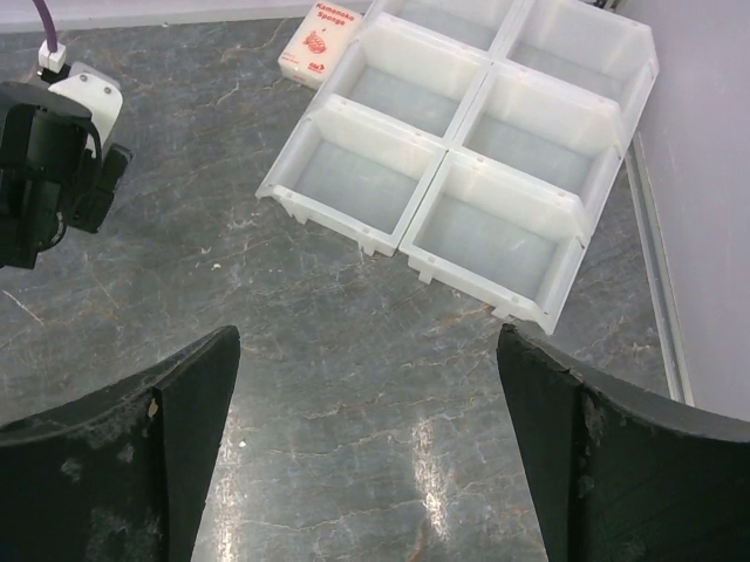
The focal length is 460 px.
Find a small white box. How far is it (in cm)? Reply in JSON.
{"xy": [311, 55], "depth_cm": 57.2}
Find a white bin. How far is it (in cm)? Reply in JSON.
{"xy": [353, 172], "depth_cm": 55.7}
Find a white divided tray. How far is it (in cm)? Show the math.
Position in the image: (556, 135)
Edge pixels: (472, 105), (615, 176)
Span in the image = sqrt((615 - 472)**2 + (176 - 105)**2) = 160 px
True span ~ 18.1 cm
Distance = focal length * true span / span in the image = 460 * 18.1 / 160 = 52.0 cm
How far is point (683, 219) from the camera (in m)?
0.520
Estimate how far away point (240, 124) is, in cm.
58.2
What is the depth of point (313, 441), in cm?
48.7
